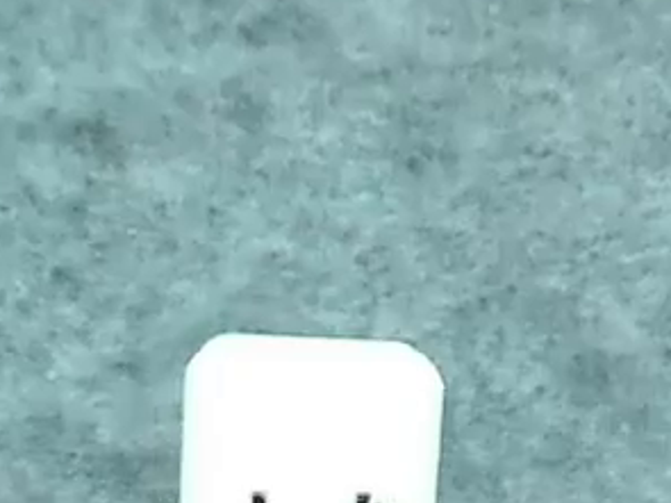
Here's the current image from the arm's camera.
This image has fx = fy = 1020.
How far from the surface at (544,328) is the surface at (351,158)? Answer in inches. Leave out the unit. 1.5
the depth at the surface at (46,244)? Answer in inches. Leave out the unit. 6.2
how far is it the surface at (258,499) to the surface at (547,403)
Answer in inches. Leave out the unit. 1.7
Find the distance between the surface at (544,328) and the camera. Answer in inches. Leave out the unit. 5.8
what is distance of the surface at (351,158) to the camera
Answer in inches. Leave out the unit. 6.0
